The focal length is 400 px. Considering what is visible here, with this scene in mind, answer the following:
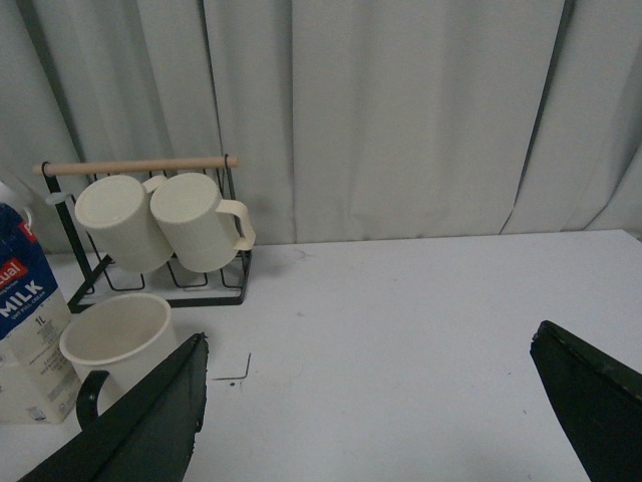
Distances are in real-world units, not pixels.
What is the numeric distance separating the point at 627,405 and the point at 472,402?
1.159 feet

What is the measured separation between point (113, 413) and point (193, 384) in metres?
0.020

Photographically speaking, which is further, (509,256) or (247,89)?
(509,256)

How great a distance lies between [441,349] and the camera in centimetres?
45.0

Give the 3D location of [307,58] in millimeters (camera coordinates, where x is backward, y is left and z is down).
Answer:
(-477, 17, -225)

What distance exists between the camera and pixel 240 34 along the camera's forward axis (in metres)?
0.459

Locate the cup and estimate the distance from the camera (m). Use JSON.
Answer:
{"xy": [115, 336], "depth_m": 0.411}

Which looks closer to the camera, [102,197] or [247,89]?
[102,197]

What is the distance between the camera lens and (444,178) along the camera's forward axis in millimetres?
590

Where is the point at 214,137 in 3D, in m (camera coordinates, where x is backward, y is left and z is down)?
(-0.528, 0.142, -0.144)

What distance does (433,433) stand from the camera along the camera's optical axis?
1.185 feet

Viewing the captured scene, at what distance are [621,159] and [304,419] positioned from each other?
58.4 centimetres

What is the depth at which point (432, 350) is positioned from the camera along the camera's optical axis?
1.478 ft

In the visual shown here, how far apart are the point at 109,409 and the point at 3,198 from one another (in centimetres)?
55.1

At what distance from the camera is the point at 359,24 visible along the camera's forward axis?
462mm

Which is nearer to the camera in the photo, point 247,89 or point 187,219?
point 187,219

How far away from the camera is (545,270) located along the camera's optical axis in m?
0.582

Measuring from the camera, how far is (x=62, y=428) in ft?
1.224
